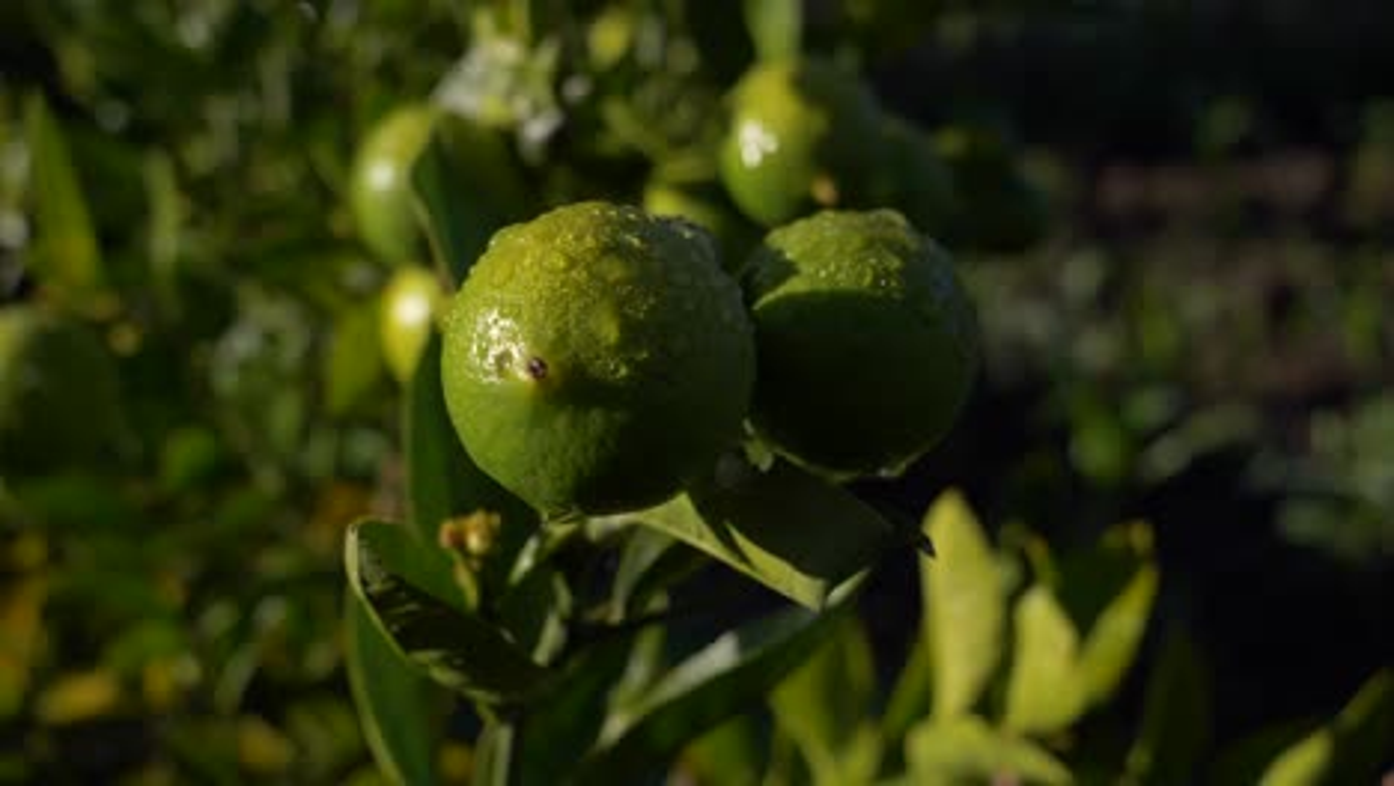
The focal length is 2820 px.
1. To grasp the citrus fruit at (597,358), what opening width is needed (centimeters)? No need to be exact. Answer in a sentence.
The citrus fruit at (597,358) is roughly 5 centimeters across.
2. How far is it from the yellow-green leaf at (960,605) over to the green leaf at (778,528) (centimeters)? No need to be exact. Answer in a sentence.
Measured in 3D, the distance from the yellow-green leaf at (960,605) to the green leaf at (778,528) is 18 centimeters.
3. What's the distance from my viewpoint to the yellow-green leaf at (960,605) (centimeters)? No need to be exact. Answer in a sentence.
The yellow-green leaf at (960,605) appears at a camera distance of 64 centimeters.
